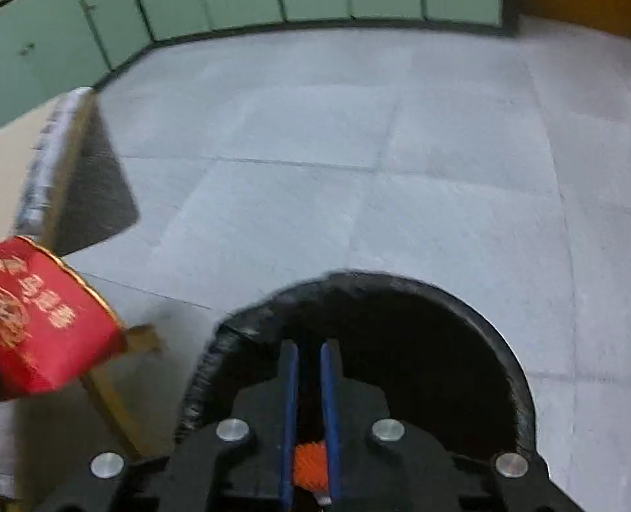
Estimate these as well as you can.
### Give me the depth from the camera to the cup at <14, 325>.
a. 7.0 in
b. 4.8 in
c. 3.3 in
b

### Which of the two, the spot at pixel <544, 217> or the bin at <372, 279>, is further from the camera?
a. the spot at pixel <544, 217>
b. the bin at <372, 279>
a

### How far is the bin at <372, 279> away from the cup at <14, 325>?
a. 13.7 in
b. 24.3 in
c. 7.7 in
a

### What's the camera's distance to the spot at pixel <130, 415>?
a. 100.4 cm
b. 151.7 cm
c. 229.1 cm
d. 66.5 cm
d

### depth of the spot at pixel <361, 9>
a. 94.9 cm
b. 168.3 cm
b

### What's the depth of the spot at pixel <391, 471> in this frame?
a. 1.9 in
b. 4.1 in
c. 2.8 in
c

